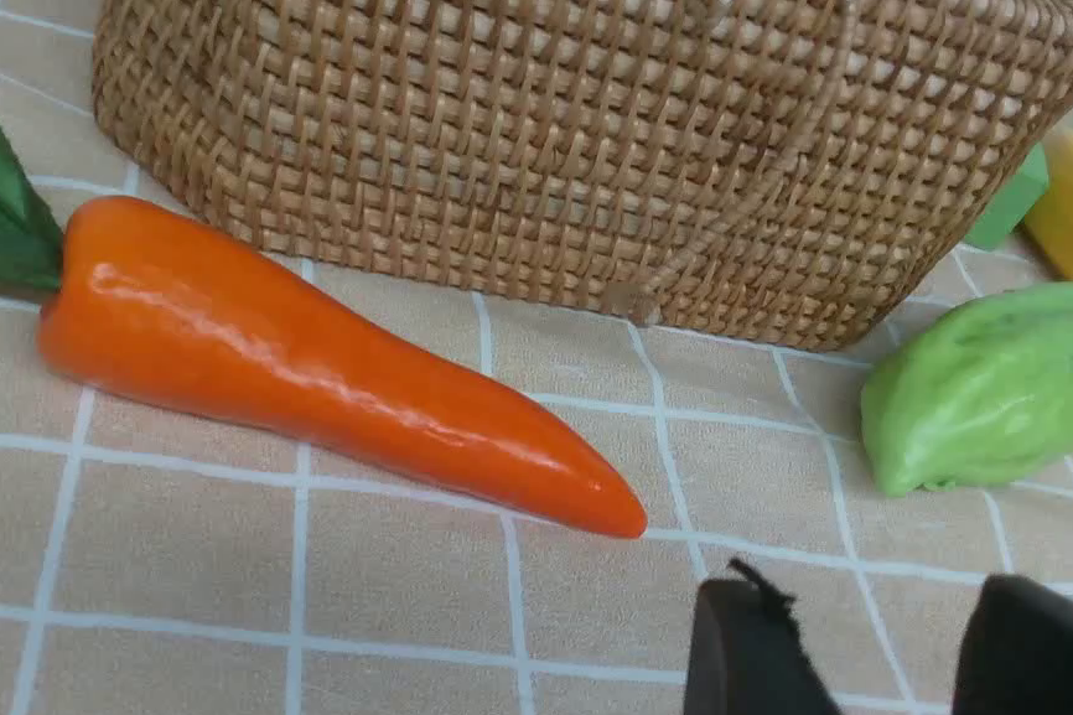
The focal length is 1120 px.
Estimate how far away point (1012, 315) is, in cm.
29.4
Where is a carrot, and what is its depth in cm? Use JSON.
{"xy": [185, 324], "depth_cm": 22.5}
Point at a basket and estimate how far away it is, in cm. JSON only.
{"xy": [674, 123], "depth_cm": 27.1}
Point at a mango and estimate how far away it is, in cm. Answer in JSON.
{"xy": [1027, 377], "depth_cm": 28.1}
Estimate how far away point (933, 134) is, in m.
0.276
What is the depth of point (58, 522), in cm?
21.5
